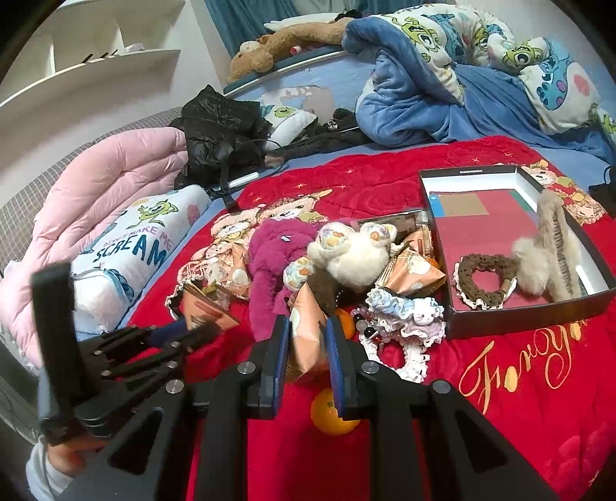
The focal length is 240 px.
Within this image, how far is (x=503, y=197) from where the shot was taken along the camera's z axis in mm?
279

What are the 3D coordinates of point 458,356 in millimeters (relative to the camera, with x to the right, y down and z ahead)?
(125, 78, 155)

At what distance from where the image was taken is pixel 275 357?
8.6 centimetres

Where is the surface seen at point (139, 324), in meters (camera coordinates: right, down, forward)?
(-0.282, 0.106, 0.315)

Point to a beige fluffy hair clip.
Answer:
(550,254)

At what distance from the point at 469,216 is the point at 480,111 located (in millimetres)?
610

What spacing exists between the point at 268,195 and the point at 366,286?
1.563ft

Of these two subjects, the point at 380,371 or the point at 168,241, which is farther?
the point at 168,241

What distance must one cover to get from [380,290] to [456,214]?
0.220 meters

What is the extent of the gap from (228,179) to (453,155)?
80.2 cm

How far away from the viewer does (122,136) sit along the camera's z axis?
0.680 meters

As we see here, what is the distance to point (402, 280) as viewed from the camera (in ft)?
0.617

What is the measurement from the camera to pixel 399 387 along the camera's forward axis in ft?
0.216

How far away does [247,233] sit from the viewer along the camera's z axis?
46.8 centimetres

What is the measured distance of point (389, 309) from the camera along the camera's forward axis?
16.1cm

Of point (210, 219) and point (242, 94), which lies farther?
point (242, 94)

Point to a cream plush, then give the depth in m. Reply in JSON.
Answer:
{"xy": [352, 251], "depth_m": 0.199}

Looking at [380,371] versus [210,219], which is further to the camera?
[210,219]

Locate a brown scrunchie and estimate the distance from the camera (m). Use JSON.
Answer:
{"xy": [481, 277], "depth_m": 0.195}

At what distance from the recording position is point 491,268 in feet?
0.632
